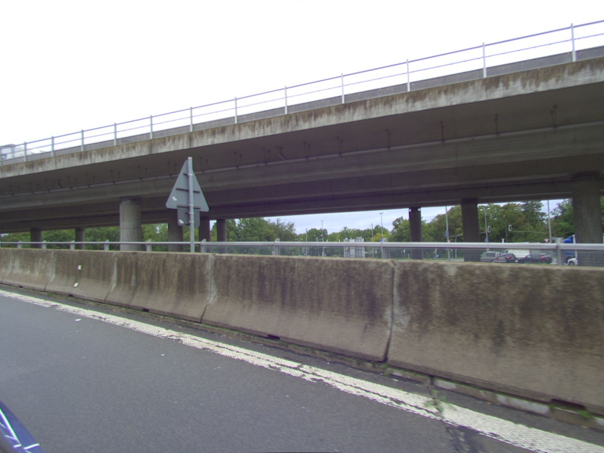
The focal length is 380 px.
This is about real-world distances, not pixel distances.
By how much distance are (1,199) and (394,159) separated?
82.8 ft

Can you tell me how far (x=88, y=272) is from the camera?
8.20 m

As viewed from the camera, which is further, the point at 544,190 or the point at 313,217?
the point at 313,217

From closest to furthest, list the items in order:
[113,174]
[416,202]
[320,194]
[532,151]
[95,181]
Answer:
[532,151] → [113,174] → [95,181] → [320,194] → [416,202]

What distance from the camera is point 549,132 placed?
12587 mm

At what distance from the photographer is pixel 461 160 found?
1514 cm

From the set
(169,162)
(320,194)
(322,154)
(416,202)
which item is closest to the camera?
(322,154)

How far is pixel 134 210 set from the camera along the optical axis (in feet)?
75.3

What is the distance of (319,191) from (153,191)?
10.5 m

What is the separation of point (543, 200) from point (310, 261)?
35723 mm

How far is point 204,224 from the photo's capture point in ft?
129

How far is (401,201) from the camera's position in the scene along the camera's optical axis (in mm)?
30957

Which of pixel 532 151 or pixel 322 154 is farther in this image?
pixel 322 154

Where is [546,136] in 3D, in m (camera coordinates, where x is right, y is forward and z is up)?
(8.93, 13.80, 3.19)

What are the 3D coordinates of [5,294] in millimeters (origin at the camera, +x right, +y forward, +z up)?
(-7966, 10089, -1775)

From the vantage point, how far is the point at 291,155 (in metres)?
17.5

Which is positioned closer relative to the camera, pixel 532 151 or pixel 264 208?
pixel 532 151

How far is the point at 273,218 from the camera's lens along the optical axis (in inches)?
1731

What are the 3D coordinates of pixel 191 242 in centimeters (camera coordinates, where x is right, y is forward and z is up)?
(-226, 774, -32)

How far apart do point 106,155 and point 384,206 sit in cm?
2129

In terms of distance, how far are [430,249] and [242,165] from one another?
1512 centimetres

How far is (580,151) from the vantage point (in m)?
13.7

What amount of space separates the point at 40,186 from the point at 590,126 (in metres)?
27.8
